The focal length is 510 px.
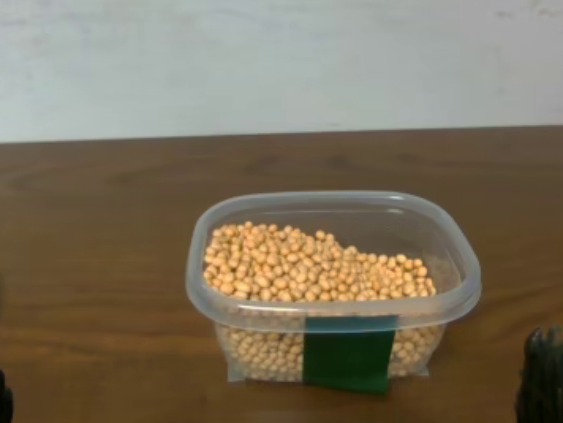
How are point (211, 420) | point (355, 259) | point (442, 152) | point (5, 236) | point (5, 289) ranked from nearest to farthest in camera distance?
point (211, 420), point (355, 259), point (5, 289), point (5, 236), point (442, 152)

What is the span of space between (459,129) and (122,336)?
0.462m

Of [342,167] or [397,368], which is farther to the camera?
[342,167]

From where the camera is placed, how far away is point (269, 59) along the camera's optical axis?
0.560 m

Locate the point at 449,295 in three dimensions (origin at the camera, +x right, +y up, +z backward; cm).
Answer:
(8.3, -4.1, -25.8)

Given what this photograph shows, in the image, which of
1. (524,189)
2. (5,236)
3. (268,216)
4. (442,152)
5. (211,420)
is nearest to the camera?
(211,420)

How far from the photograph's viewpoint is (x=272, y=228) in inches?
12.70

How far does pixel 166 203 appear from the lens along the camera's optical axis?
1.570 ft

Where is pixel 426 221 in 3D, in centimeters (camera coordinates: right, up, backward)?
(9.1, -0.6, -33.1)

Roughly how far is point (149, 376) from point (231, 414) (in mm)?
58

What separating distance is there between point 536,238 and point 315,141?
0.846 ft

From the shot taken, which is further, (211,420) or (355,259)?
(355,259)

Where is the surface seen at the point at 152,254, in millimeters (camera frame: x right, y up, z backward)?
(-105, -35, -412)

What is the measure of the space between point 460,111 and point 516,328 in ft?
1.101

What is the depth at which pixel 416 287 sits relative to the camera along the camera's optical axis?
11.73 inches

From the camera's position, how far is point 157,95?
1.881 feet

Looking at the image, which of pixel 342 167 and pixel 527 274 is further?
pixel 342 167

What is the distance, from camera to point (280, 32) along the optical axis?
21.47 inches

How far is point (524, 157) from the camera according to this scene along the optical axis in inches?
21.91

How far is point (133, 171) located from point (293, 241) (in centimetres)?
28.3

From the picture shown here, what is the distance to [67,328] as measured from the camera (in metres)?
0.339

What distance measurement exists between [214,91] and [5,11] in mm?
230

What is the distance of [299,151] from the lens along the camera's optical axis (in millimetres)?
573
